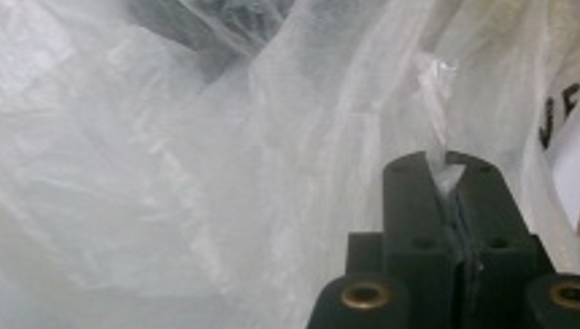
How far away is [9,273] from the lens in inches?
7.14

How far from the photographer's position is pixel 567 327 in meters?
0.06

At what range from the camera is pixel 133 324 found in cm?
16.9

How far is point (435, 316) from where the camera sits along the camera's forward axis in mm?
78

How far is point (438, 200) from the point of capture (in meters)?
0.09

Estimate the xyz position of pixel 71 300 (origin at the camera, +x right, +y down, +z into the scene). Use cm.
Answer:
(-6.0, 3.8, 17.4)

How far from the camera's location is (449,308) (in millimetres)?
78

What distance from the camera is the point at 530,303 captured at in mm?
67

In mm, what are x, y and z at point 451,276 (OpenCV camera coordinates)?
(22, 15, 78)

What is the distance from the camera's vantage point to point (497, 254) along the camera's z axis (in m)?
0.07

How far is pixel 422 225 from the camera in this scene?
85 mm
